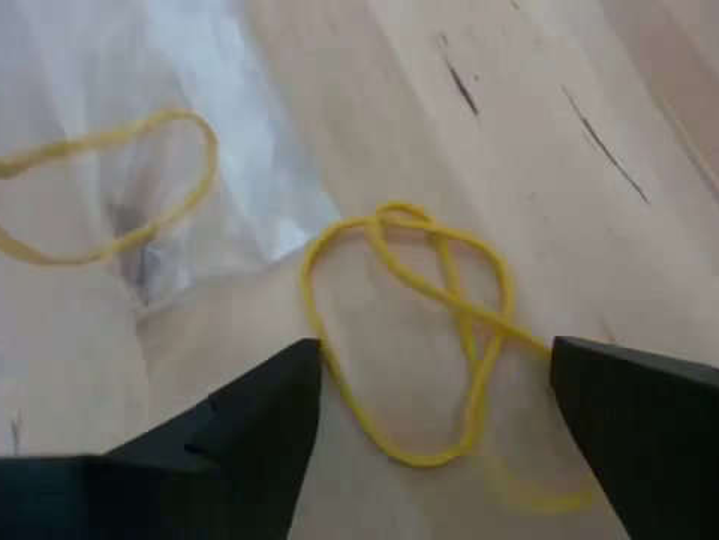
In the actual world, pixel (274, 519) is how far from pixel (465, 353)? Use centimetres. Tell me briefly.
Answer: Estimated: 5.3 cm.
i need the depth for pixel (92, 194)
Use centimetres. Answer in a sentence.
Answer: That's 12.5 cm.
Of pixel (423, 450) and pixel (634, 102), which lies nearer to the camera? Answer in a sentence.
Answer: Pixel (423, 450) sits closer.
Estimate depth: pixel (274, 519). Use centimetres. Tell me briefly.
Answer: 8.0 cm or so.
Does pixel (244, 428) or pixel (611, 120) sit farther from the camera? Answer in a sentence.
Answer: Pixel (611, 120), it's more distant.
How far away does pixel (465, 353) sit from the point where this was shot? Use centimetres. Tell me briefly.
Answer: Somewhere near 11.0 cm.
